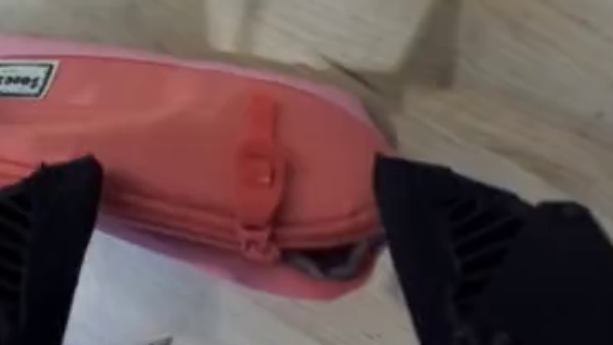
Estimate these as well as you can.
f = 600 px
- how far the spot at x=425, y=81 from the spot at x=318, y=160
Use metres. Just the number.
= 0.070
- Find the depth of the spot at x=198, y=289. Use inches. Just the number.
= 13.1
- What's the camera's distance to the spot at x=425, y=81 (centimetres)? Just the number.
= 26.4
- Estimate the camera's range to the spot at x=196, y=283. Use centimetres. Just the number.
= 33.1
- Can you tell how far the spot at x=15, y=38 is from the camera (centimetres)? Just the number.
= 27.5
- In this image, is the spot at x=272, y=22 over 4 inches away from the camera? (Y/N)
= Y
